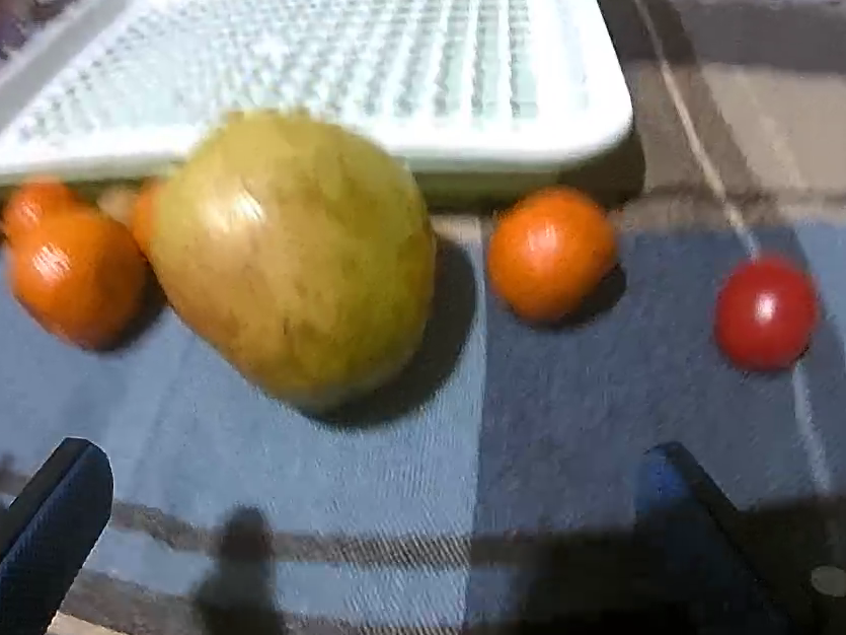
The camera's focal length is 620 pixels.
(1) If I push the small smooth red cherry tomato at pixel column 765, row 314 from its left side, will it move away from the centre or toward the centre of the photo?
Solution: away from the centre
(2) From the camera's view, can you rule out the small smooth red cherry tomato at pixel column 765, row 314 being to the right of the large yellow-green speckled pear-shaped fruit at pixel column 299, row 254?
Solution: no
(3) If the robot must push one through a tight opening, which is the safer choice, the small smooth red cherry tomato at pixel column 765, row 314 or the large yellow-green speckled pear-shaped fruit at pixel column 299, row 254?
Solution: the small smooth red cherry tomato
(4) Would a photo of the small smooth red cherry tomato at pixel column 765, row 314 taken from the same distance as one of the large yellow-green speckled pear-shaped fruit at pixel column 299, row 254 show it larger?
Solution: no
